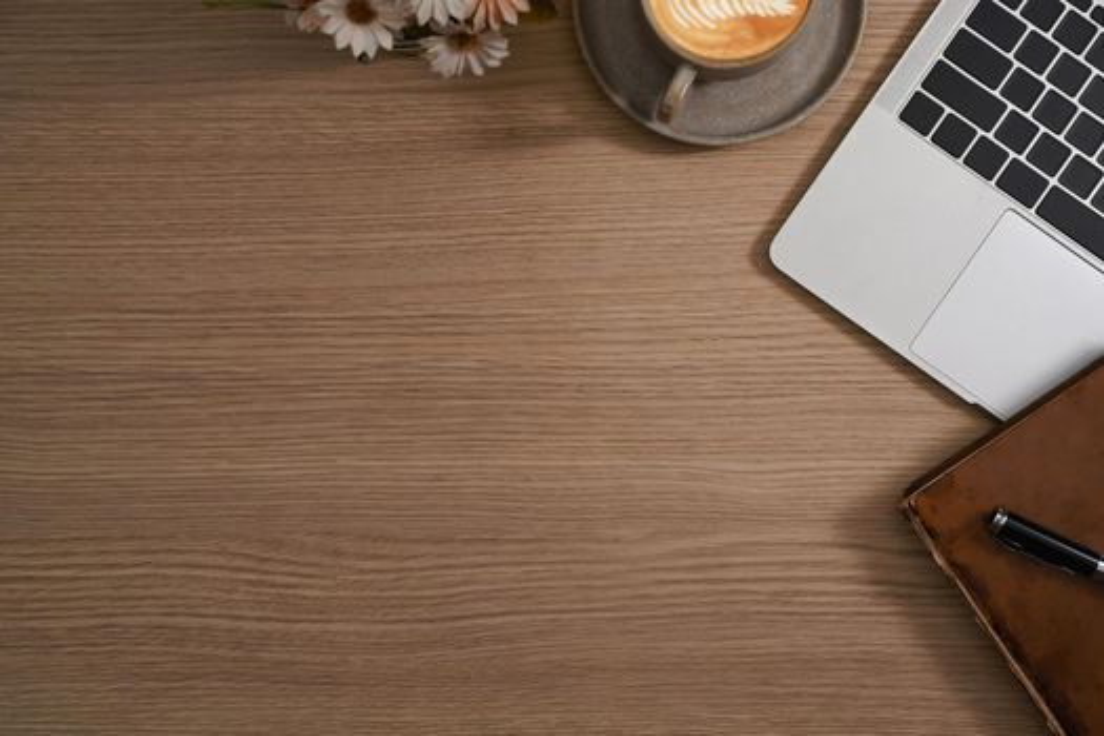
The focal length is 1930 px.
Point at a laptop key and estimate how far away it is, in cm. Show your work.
Position in the image: (964, 95)
Opposite edges: (930, 72), (999, 118)
Size in pixels = sqrt((999 - 930)^2 + (118 - 72)^2) = 83 px
Actual size: about 4.0 cm
Depth = focal length * actual size / size in pixels = 1930 * 4.0 / 83 = 93.0 cm
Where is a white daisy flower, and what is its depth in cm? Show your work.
Position in the image: (465, 49)
Opposite edges: (425, 51), (507, 49)
Size in pixels = sqrt((507 - 425)^2 + (51 - 49)^2) = 82 px
Actual size: about 3.9 cm
Depth = focal length * actual size / size in pixels = 1930 * 3.9 / 82 = 91.8 cm
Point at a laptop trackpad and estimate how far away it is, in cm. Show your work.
Position in the image: (1016, 318)
Opposite edges: (962, 385), (1073, 253)
Size in pixels = sqrt((1073 - 962)^2 + (385 - 253)^2) = 172 px
Actual size: about 8.4 cm
Depth = focal length * actual size / size in pixels = 1930 * 8.4 / 172 = 94.3 cm
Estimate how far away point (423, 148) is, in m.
0.959
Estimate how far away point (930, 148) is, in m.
0.933
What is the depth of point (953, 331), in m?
0.935
